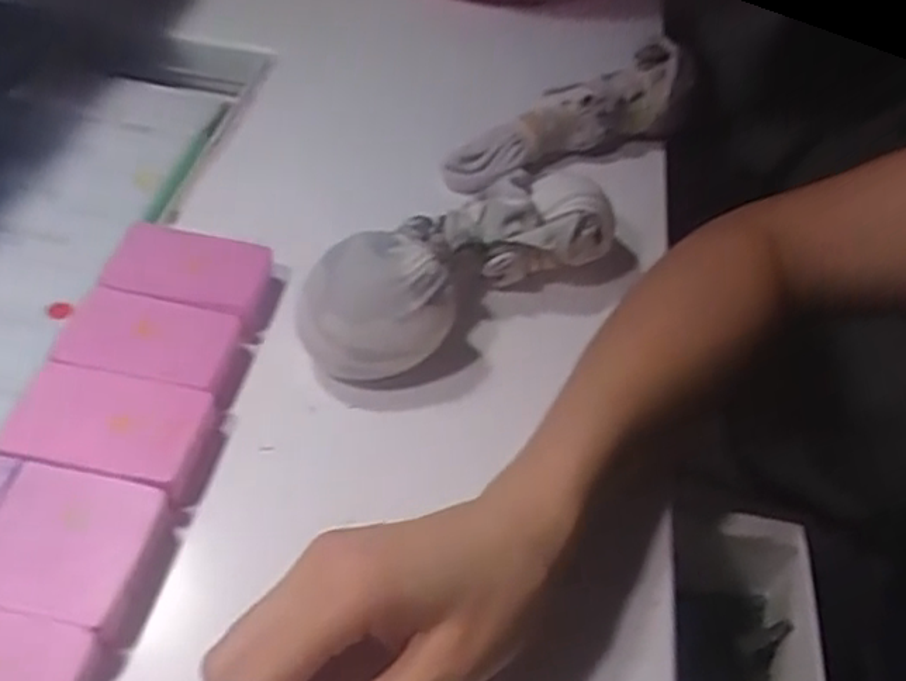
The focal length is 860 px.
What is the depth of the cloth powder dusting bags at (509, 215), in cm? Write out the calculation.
Endpoints: (299, 337), (691, 82)
Physical size ≈ 24.0 cm
Apparent size = √((691 − 299)² + (337 − 82)²) = 468 px
Depth = focal length × physical size / apparent size = 860 × 24.0 / 468 = 44.1 cm
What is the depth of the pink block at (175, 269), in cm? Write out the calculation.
Endpoints: (114, 251), (266, 284)
Physical size ≈ 7.2 cm
Apparent size = √((266 − 114)² + (284 − 251)²) = 156 px
Depth = focal length × physical size / apparent size = 860 × 7.2 / 156 = 39.7 cm
